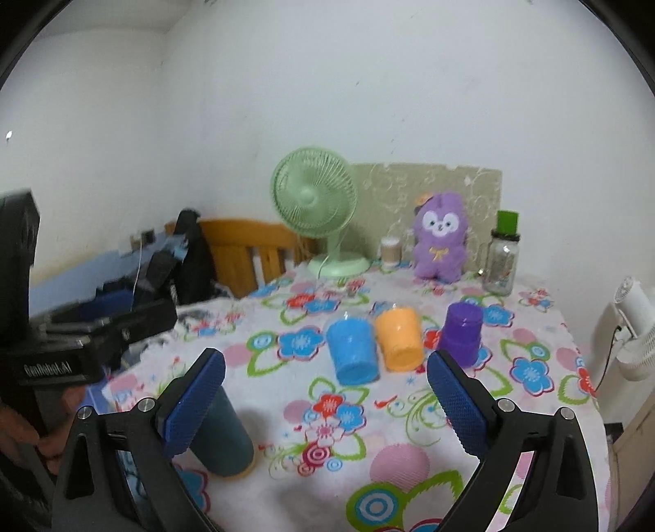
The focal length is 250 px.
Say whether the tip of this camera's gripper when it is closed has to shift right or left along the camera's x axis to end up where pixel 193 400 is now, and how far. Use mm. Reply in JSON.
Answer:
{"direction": "left", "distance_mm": 49}

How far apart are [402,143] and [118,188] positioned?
4.615ft

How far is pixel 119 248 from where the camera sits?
101.4 centimetres

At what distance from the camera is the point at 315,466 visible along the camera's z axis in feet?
0.661

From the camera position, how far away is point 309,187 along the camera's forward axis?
53.9 cm

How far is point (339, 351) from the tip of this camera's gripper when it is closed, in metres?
0.185

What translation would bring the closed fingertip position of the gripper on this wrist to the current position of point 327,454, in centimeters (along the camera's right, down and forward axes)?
(0.0, 14.3, 8.5)

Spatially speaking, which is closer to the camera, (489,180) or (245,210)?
(489,180)

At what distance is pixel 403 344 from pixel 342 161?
405 millimetres

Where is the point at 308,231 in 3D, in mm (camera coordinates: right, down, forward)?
(-43, -117, 603)

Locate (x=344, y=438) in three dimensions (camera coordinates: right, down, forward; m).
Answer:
(0.020, 0.170, 0.232)

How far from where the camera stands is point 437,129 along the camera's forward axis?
532 millimetres

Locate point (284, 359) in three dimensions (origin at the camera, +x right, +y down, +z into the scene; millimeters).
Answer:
(-63, 120, 367)

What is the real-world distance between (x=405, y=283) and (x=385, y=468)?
45.0 centimetres

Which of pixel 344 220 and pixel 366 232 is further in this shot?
pixel 366 232

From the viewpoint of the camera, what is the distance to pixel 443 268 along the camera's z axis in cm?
56.0

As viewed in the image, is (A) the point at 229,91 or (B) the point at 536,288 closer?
(B) the point at 536,288

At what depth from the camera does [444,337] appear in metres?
0.315

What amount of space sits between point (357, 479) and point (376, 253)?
646 mm

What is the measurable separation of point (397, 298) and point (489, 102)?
22.76 inches

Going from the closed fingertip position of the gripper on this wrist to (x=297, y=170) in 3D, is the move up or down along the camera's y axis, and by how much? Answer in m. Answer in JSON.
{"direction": "up", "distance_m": 0.292}

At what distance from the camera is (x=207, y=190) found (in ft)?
3.308

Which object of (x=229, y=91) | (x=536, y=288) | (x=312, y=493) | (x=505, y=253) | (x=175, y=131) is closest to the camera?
(x=312, y=493)

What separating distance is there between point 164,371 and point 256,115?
0.864m

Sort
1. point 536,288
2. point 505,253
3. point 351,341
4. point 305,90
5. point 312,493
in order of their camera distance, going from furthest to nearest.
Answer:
point 305,90 > point 536,288 > point 505,253 > point 351,341 > point 312,493

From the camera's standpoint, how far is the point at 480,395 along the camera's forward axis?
2.79 inches

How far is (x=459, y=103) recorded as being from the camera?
46.8cm
